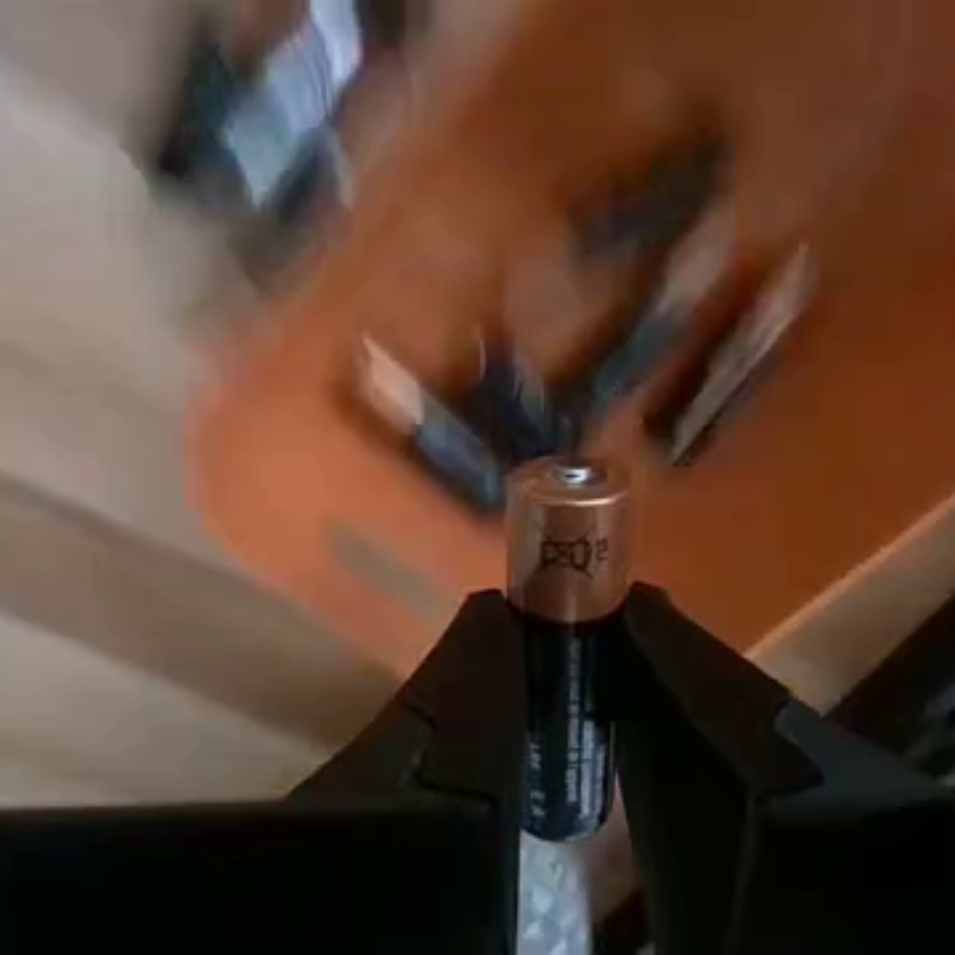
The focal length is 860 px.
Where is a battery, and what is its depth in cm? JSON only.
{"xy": [566, 515], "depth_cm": 8.6}
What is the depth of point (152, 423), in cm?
20.1
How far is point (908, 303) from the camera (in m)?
0.17
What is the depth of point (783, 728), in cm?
7.0
